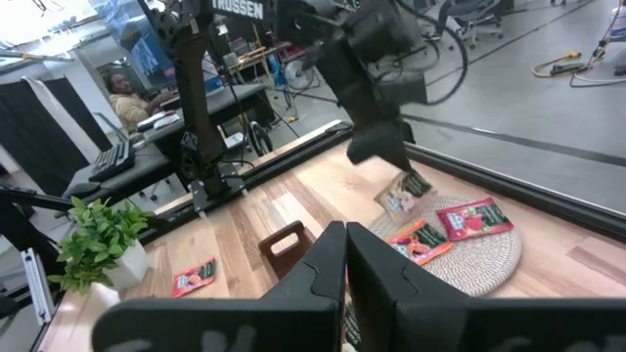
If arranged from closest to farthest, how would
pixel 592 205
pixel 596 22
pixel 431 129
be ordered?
pixel 592 205 < pixel 431 129 < pixel 596 22

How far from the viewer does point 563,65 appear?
2784 millimetres

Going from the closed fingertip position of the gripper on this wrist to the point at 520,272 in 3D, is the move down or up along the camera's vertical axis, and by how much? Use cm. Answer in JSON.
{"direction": "down", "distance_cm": 8.3}

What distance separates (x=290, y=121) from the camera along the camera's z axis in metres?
3.845

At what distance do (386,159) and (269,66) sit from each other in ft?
15.546

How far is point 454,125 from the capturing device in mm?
2596

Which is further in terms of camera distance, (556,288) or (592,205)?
(592,205)

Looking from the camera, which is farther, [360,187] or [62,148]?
[62,148]

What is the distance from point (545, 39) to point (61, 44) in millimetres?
5612

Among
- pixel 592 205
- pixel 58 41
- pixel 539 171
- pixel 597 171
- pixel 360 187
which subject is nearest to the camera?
pixel 592 205

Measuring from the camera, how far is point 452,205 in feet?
1.496

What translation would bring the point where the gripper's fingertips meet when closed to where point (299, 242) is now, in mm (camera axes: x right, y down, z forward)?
(-32, 75, 349)

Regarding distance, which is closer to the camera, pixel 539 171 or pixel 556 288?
pixel 556 288

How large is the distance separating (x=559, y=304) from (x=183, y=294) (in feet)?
1.806

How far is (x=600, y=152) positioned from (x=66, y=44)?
5.203 metres

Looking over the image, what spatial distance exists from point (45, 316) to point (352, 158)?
62.9 centimetres

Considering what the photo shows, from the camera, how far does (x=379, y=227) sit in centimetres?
47.5

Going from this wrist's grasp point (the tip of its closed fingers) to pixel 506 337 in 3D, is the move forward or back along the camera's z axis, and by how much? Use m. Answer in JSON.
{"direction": "back", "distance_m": 0.072}

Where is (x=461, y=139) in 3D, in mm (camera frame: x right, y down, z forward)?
(1102, -289, 2384)

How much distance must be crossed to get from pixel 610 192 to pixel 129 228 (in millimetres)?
1948

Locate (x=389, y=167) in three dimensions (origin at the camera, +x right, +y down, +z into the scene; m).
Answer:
(0.148, -0.020, 0.626)

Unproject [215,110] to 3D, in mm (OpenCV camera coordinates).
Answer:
(-337, -228, 1084)

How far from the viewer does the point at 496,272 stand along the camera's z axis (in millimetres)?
340

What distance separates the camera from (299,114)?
3.953 meters

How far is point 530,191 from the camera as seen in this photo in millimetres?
419

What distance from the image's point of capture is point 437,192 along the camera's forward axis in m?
0.507

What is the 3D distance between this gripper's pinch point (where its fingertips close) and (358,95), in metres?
0.337
